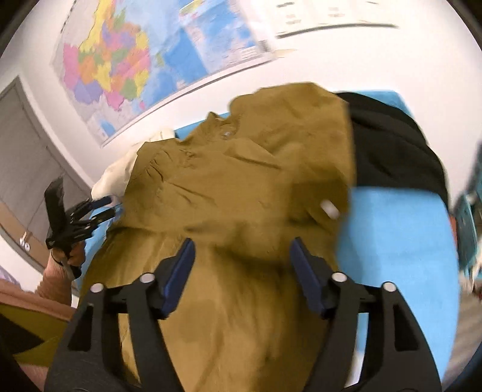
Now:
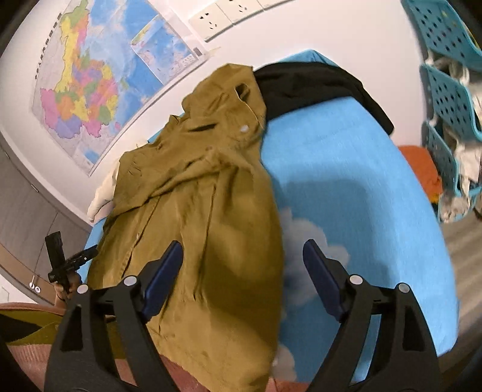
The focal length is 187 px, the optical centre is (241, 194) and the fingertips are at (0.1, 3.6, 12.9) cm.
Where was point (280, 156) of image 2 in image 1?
[359, 263]
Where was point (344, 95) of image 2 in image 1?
[432, 189]
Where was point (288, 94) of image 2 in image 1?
[382, 164]
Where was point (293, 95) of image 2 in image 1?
[386, 169]
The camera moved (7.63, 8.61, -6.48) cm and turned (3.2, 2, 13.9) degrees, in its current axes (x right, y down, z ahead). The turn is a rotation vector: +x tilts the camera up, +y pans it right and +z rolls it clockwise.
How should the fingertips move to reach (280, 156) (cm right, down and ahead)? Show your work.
Match in image 1: (359, 263)
Lens distortion: too large to triangulate
Depth ≈ 19.6 cm
Right of the camera ≈ 4.2 cm
Down from the camera ≈ -4.2 cm
From the fingertips = (right, down, depth) - fingertips = (4.2, -4.2, 19.6) - (0.1, 3.6, 12.9) = (4.1, -7.8, 6.7) cm
If I closed now, would that point be between the fingertips? no
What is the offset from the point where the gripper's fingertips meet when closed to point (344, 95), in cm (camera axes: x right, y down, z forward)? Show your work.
Match in image 1: (432, 189)
Lens distortion: too large to triangulate
Depth ≈ 20.1 cm
Right of the camera ≈ 14.2 cm
Down from the camera ≈ -13.8 cm
From the fingertips = (right, down, depth) - fingertips = (14.2, -13.8, 20.1) - (0.1, 3.6, 12.9) = (14.1, -17.4, 7.2) cm
If I closed now, would that point be between the fingertips? no
